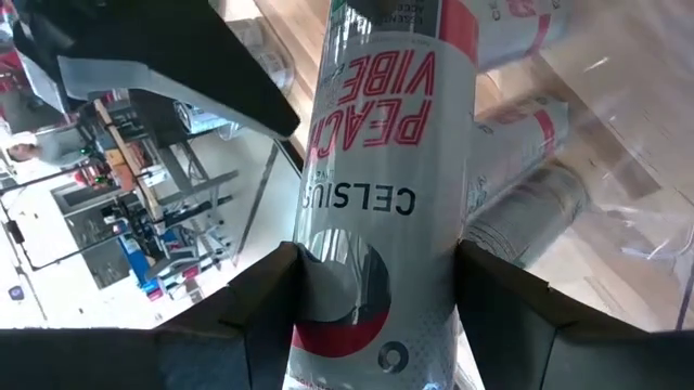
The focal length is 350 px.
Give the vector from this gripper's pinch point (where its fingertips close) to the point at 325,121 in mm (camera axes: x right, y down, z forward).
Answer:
(-18, -43, 3)

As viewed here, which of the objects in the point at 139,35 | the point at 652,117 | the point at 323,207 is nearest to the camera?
the point at 323,207

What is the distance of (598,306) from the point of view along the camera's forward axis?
325mm

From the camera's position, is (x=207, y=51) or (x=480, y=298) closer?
(x=480, y=298)

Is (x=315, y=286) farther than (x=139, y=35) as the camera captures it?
No

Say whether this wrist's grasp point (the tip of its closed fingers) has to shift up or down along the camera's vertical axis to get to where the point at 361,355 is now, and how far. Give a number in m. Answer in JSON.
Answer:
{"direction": "down", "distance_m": 0.020}

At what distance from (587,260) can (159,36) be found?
36.2cm

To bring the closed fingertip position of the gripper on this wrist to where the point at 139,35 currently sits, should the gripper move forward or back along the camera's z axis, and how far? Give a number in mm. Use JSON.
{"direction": "forward", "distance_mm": 23}

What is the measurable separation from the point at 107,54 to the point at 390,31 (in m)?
0.104

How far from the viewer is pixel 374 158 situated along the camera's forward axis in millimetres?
104

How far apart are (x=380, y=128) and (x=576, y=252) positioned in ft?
0.995

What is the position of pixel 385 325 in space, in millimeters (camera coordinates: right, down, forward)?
(9, 32, 89)

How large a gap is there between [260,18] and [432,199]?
57.4 cm

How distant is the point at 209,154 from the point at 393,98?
3.921 metres

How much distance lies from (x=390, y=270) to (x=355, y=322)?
1.6 cm

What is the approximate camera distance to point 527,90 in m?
0.295

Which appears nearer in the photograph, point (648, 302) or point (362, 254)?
point (362, 254)

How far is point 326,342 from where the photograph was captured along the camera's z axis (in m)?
0.090

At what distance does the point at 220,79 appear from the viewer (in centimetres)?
14.0

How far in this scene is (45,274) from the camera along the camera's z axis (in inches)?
128.74

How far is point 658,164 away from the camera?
0.811 ft

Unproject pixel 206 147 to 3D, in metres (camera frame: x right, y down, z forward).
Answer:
(-1.503, -0.529, 3.686)

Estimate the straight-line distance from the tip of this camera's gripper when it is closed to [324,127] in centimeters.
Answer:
4.6

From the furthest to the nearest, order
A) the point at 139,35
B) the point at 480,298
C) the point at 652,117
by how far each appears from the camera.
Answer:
the point at 652,117 → the point at 139,35 → the point at 480,298

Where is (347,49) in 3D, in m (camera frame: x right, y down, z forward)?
(-0.001, -0.045, 0.106)

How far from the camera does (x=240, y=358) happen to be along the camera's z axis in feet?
0.188

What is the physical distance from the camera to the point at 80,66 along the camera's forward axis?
0.410 feet
